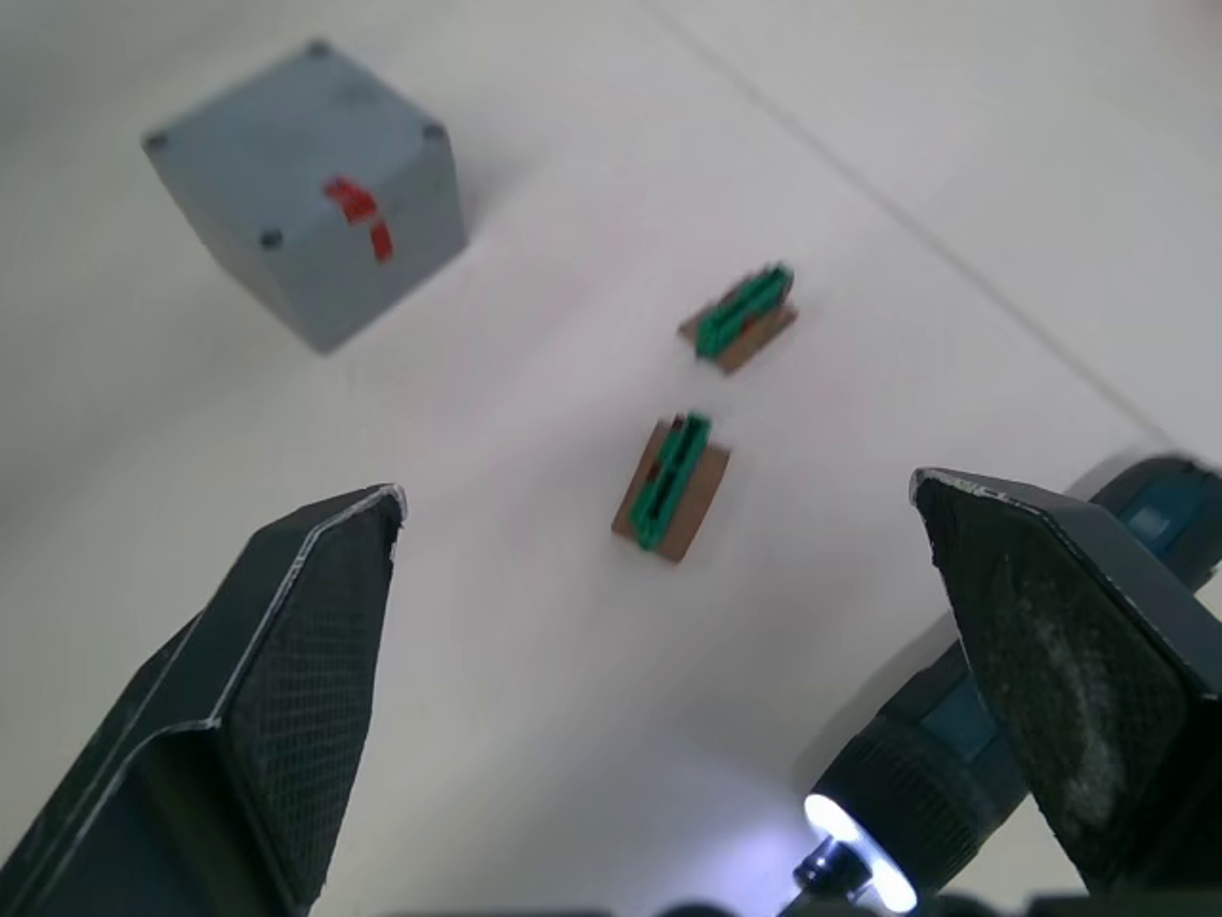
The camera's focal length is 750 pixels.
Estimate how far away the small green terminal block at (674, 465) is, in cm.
23.9
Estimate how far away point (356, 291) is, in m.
0.244
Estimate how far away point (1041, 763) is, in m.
0.076
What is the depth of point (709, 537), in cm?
22.8
